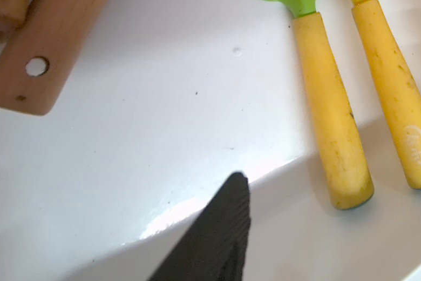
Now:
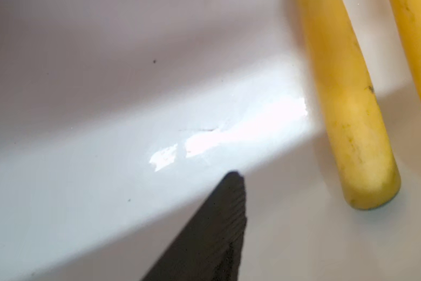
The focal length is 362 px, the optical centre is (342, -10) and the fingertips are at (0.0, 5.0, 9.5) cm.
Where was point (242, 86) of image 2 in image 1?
[257, 114]
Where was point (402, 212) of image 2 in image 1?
[375, 214]
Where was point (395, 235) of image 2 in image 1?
[370, 232]
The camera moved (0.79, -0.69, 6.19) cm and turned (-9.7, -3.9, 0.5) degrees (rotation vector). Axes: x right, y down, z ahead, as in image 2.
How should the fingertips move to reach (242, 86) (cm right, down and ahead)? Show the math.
Same point in image 1: (257, 114)
Lens distortion: small
With the camera's turn undone = (257, 114) rotated by (9.7, 3.9, -0.5) degrees = (286, 48)
Parallax in x = 286 - 242 = 44 px
Pixels from centre = 286 - 342 = -56 px
Depth = (focal length * move right - pixels from centre * move ahead) / parallax = (362 * 0.79 - (-56) * 6.19) / 44 = (285.98 - (-346.64)) / 44 = 632.62 / 44 = 14.4 cm
Right of the camera ≈ -4.0 cm
Down from the camera ≈ 3.6 cm
Offset = (right, down, depth) - fingertips = (-4.0, 3.6, 14.4) - (0.0, 5.0, 9.5) = (-4.0, -1.4, 4.9) cm
Between the fingers? no
